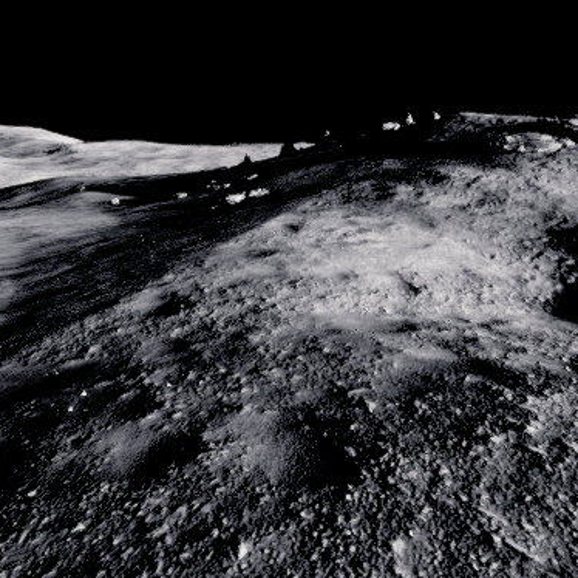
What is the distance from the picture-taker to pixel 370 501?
2827 mm

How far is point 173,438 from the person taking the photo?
3522mm

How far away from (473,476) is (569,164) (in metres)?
22.4

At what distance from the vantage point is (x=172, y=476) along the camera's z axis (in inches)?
120

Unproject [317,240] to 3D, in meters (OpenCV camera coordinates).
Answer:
(0.60, -1.15, 11.41)

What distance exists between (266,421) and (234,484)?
0.80 m

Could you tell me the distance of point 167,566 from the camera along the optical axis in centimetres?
236

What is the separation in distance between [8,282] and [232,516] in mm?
8756

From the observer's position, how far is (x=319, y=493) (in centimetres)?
289

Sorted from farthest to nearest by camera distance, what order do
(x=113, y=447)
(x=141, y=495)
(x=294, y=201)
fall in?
(x=294, y=201)
(x=113, y=447)
(x=141, y=495)

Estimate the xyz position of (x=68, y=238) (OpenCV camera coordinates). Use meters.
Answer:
(-7.13, -1.63, 15.16)

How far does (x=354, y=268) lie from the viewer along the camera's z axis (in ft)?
30.3

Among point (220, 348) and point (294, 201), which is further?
point (294, 201)

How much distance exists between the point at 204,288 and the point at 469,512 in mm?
5489

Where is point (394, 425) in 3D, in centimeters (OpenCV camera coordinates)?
(72, 94, 365)

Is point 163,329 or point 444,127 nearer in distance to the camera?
point 163,329

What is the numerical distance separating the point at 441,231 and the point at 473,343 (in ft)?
26.5

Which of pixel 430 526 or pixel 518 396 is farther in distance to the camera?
pixel 518 396

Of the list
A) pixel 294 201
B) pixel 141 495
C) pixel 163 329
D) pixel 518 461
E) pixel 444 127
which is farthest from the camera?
pixel 444 127

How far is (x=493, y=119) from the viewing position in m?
33.8

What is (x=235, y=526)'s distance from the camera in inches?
103

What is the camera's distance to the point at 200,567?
2.35 metres

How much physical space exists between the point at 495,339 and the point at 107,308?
16.5 ft
